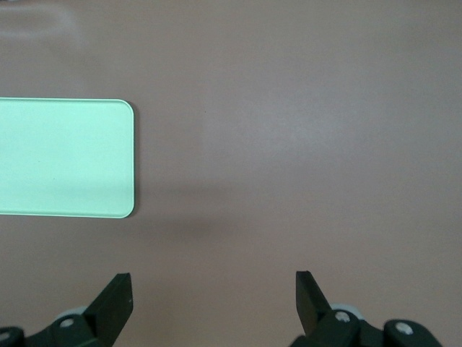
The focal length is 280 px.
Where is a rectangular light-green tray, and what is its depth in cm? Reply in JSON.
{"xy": [68, 151], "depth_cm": 63.1}
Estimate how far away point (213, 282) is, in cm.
64.6
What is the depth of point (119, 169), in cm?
63.0
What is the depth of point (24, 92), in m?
0.63
